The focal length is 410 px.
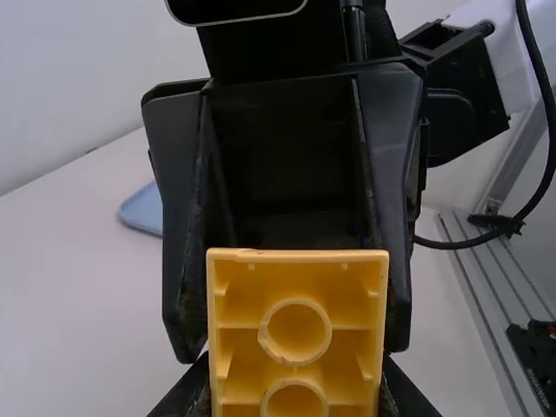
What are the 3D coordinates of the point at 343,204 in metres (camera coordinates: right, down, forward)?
(0.025, -0.001, 0.155)

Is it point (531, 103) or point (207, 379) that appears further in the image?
point (531, 103)

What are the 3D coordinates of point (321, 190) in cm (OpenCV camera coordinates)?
(1.6, -0.7, 15.3)

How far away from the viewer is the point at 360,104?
0.391ft

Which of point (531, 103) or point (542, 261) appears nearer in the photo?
point (531, 103)

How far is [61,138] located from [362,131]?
0.686 metres

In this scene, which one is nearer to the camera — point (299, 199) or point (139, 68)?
point (299, 199)

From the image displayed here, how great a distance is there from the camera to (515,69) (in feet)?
0.705

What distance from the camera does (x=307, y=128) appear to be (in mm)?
141

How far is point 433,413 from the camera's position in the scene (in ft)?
0.205

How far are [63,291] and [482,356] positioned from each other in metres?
0.501

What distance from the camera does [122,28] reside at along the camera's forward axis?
0.765 meters

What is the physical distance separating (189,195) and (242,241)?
0.057 m

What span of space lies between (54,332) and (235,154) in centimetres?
32.6

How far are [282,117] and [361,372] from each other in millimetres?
88

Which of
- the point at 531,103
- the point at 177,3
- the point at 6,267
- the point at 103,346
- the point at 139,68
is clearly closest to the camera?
the point at 177,3

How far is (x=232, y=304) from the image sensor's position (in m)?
0.080

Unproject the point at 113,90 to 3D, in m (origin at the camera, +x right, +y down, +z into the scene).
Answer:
(-0.312, -0.224, 0.786)

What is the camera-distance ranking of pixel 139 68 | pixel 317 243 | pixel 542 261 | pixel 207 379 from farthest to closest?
pixel 139 68 → pixel 542 261 → pixel 317 243 → pixel 207 379

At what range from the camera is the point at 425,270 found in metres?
0.667

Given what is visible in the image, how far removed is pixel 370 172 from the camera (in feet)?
0.326

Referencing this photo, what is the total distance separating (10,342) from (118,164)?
41.7 cm

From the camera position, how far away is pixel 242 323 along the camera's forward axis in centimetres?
7.8
